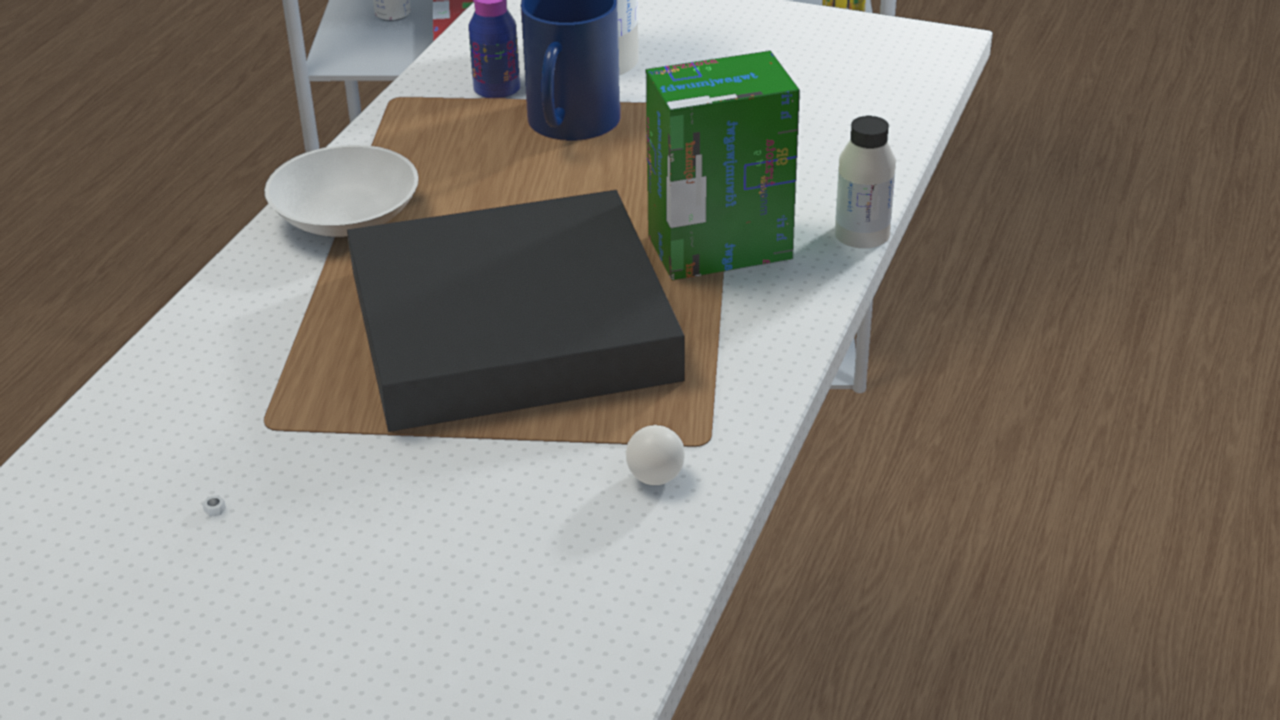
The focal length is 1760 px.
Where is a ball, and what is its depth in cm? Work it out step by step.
Pixel: (655, 455)
Edge pixels: (626, 455), (684, 455)
Apparent span = 684 - 626 = 58 px
Physical span ≈ 3.9 cm
Distance from the camera = focal length * physical span / apparent span = 1760 * 3.9 / 58 = 118.3 cm
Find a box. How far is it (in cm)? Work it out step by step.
Pixel: (721, 163)
Edge pixels: (722, 57), (726, 270)
Apparent span = sqrt((726 - 722)^2 + (270 - 57)^2) = 213 px
Physical span ≈ 16.5 cm
Distance from the camera = focal length * physical span / apparent span = 1760 * 16.5 / 213 = 136.3 cm
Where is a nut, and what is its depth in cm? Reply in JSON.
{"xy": [213, 502], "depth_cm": 117.7}
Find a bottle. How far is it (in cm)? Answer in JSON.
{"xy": [494, 50], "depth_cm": 158.3}
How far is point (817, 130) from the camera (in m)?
1.561
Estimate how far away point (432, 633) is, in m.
1.082
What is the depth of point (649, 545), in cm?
114.1
